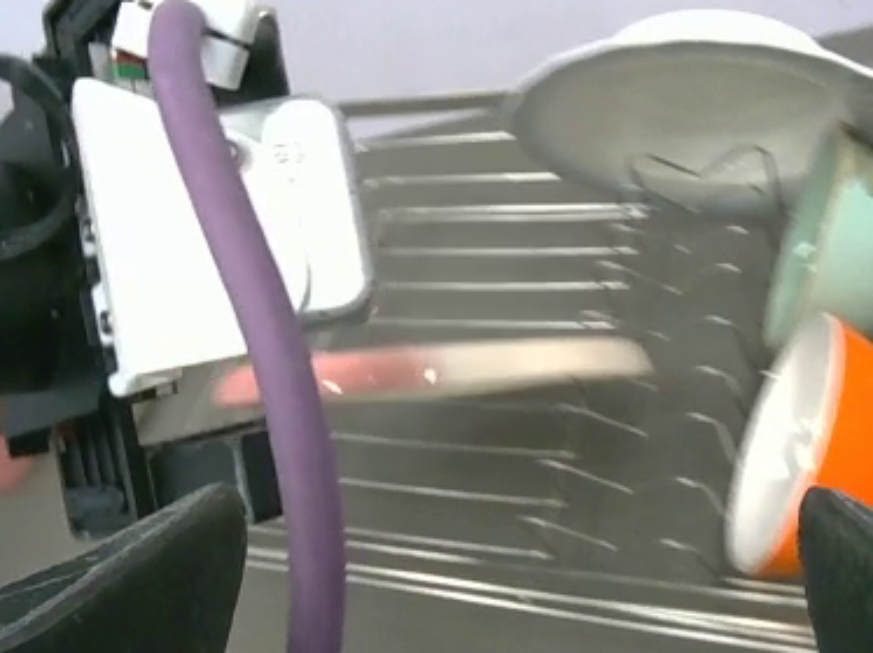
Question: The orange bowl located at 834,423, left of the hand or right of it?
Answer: Right

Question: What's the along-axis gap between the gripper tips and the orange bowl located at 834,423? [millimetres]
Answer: 128 mm

